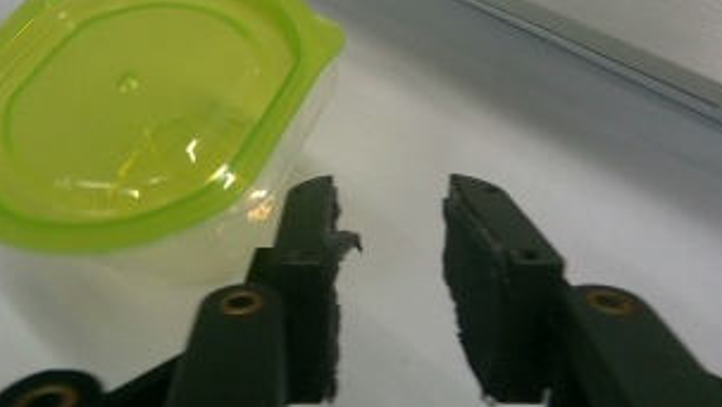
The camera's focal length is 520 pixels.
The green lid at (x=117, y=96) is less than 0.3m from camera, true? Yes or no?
Yes.

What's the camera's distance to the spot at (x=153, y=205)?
0.122m.

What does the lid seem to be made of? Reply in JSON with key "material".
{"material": "plastic"}

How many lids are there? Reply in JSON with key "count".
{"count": 1}

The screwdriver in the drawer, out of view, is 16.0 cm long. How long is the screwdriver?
16.0 cm

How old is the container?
Can't tell from the photo.

